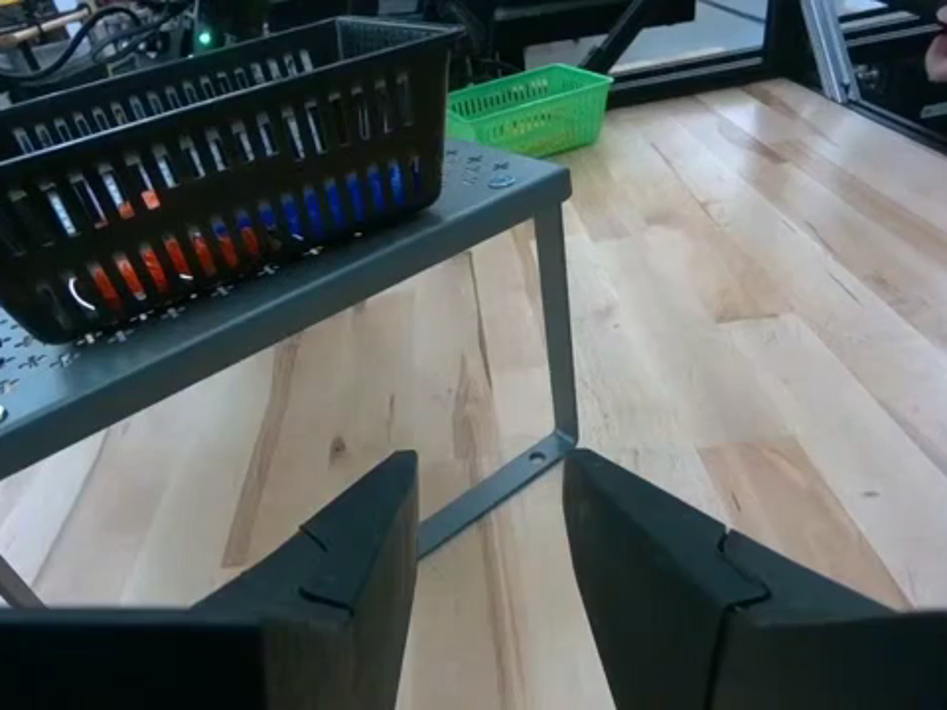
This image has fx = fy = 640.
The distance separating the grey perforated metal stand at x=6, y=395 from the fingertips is 135 mm.
